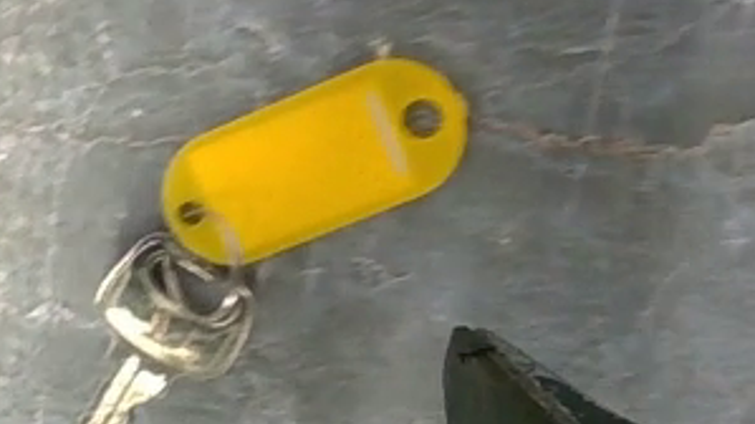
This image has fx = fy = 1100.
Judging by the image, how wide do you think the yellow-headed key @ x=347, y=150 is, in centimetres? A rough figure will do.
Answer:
approx. 2 centimetres
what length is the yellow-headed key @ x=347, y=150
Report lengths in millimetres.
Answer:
approx. 50 millimetres
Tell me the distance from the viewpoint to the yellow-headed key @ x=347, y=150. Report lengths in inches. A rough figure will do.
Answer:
approx. 7 inches
